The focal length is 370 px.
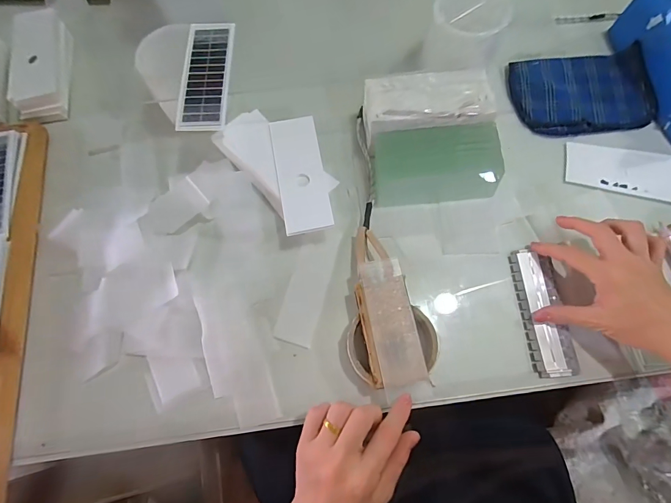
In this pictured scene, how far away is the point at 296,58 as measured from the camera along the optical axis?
642 mm

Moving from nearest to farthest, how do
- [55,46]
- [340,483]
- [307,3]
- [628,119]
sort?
[340,483], [628,119], [55,46], [307,3]

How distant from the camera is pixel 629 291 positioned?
34.8cm

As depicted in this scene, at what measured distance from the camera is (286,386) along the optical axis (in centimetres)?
37.9

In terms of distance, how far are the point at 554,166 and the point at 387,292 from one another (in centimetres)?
27.6

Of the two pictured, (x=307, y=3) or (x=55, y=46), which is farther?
(x=307, y=3)

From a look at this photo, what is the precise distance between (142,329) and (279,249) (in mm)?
167

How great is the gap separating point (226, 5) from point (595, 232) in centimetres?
60.0

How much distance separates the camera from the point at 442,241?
0.42 metres

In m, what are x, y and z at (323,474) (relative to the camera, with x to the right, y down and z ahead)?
(-0.010, 0.178, 0.294)

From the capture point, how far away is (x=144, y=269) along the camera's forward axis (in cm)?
39.8

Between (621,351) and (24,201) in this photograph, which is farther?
(24,201)

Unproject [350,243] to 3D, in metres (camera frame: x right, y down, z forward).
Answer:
(0.017, -0.009, 0.428)

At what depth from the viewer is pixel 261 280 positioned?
16.21 inches

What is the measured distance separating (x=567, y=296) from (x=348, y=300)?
9.35 inches

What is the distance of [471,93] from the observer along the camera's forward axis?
0.41 metres

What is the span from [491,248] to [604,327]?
0.13 m

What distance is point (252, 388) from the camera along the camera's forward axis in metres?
0.38

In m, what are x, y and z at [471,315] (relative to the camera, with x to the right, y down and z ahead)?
(0.149, 0.070, 0.403)

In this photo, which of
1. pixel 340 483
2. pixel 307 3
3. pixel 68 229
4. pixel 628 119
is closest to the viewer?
pixel 340 483

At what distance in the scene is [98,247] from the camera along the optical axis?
0.41 m

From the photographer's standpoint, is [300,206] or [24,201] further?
[24,201]

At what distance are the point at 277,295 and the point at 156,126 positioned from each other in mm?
291
